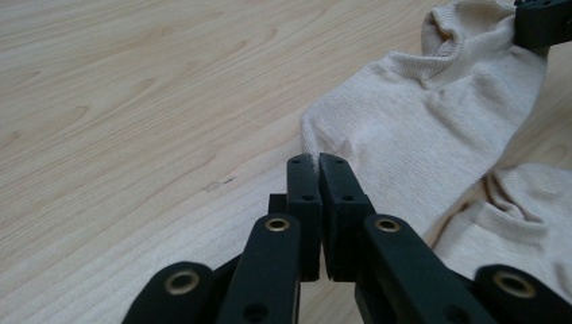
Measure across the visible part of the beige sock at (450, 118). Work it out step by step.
True size ≈ 7.6 cm
Edges: (385, 57), (494, 160)
Apparent size = √((494 - 385)² + (160 - 57)²) = 150 px
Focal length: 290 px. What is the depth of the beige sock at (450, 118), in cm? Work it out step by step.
Distance = focal length · true size / apparent size = 290 · 7.6 / 150 = 14.7 cm
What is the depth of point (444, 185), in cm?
11.4
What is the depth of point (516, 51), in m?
0.152
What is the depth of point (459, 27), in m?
0.155
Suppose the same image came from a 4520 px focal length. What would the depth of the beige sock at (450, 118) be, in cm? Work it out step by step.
Distance = focal length · true size / apparent size = 4520 · 7.6 / 150 = 229.0 cm
